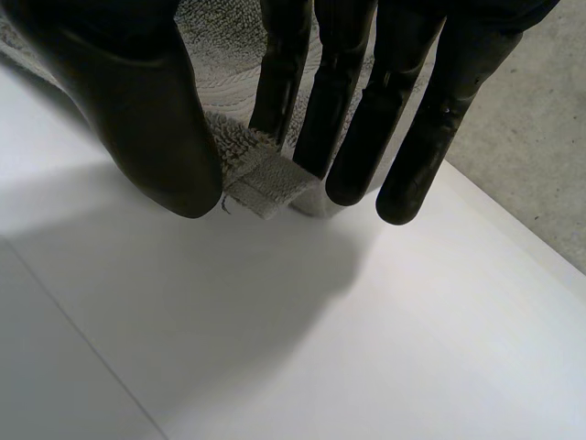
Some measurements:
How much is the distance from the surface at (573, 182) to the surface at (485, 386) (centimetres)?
45.4
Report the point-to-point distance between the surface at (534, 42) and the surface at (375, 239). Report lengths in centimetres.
44.5
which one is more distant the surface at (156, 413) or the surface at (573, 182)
surface at (573, 182)
